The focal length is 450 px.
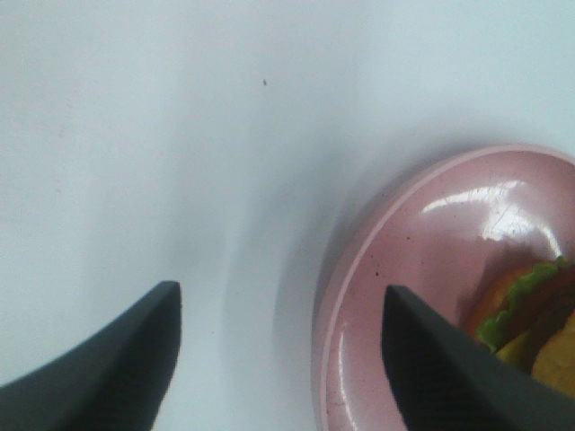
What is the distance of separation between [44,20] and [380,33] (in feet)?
0.454

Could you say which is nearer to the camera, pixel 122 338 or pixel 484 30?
pixel 122 338

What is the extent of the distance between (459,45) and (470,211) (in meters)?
0.083

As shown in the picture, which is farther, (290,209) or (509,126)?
(509,126)

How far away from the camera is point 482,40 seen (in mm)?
230

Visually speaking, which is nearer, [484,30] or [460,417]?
[460,417]

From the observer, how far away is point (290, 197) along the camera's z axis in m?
0.201

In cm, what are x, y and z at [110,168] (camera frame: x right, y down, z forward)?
(-6.8, -1.2, 17.4)

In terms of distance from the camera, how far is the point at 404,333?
0.356ft

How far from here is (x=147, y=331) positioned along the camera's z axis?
0.290 feet

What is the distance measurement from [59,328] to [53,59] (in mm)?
100

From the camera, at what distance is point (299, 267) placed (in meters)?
0.205

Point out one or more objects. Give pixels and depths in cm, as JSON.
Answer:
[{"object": "burger", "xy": [529, 312], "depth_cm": 21.1}, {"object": "round pink plate", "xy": [422, 235], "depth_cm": 21.4}]

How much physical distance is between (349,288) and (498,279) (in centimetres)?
8.4

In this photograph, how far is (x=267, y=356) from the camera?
0.204 metres

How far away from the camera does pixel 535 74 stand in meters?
0.245

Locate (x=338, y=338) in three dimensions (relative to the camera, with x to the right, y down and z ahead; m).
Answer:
(0.023, 0.064, 0.206)

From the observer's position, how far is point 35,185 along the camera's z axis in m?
0.166
